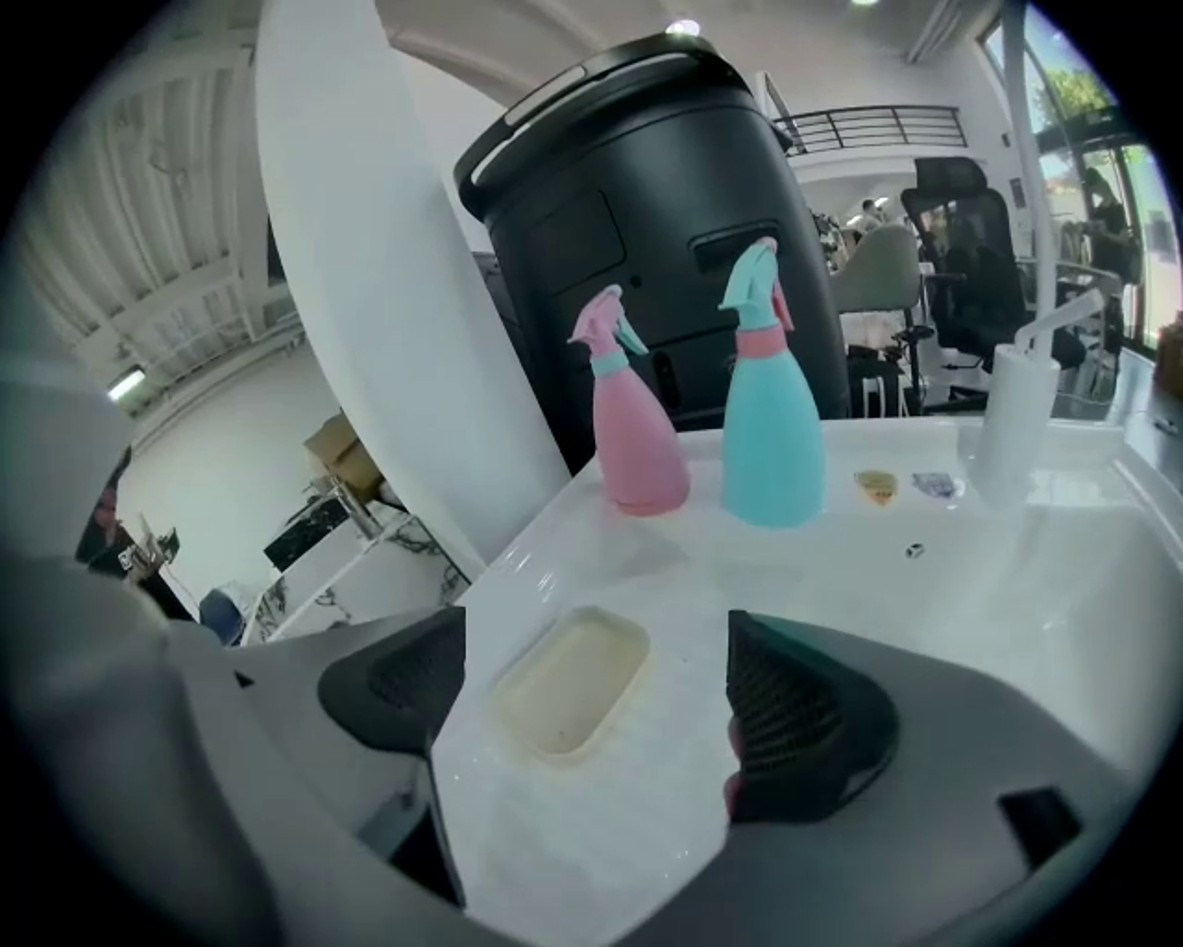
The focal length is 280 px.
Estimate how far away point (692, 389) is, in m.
0.403
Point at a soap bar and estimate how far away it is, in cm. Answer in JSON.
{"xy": [570, 679], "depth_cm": 15.2}
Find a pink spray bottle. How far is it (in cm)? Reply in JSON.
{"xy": [629, 418], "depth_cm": 23.2}
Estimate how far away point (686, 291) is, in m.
0.330
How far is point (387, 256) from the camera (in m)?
0.271
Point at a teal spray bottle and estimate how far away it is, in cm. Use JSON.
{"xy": [771, 398], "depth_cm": 15.9}
